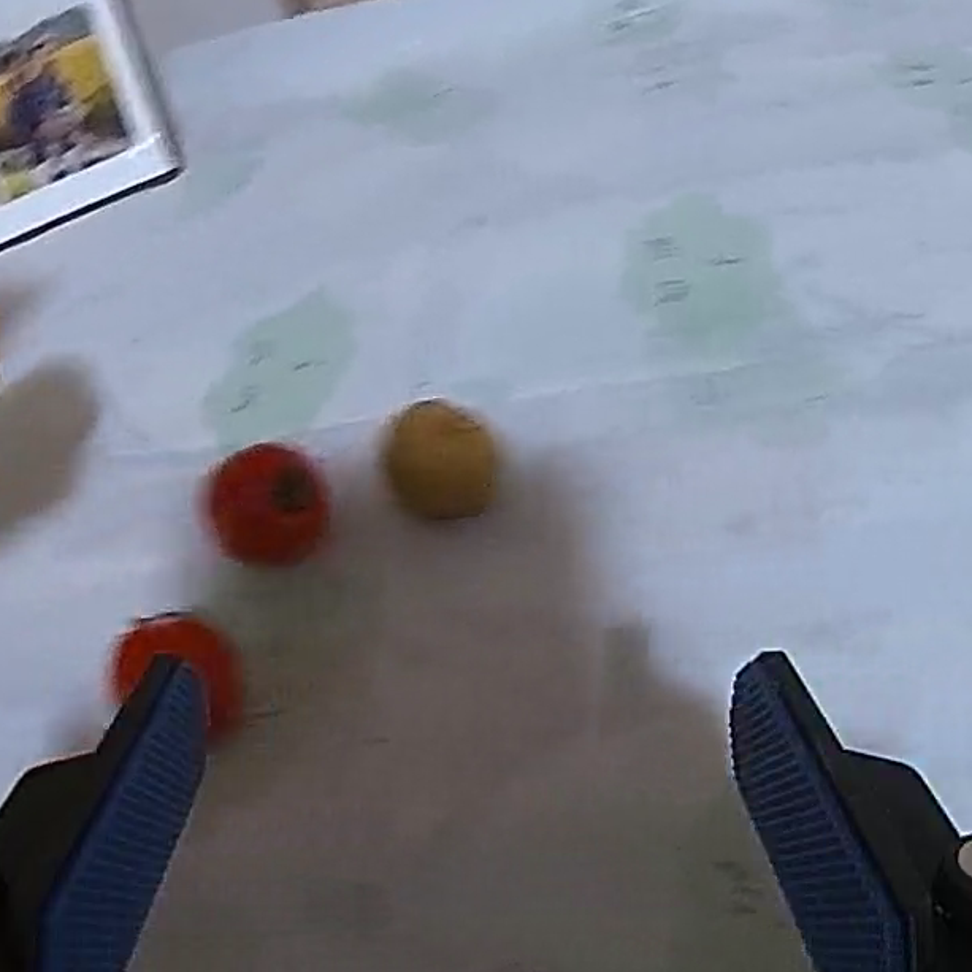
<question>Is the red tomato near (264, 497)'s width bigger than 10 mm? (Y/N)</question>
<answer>Y</answer>
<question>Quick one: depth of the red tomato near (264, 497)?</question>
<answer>211 mm</answer>
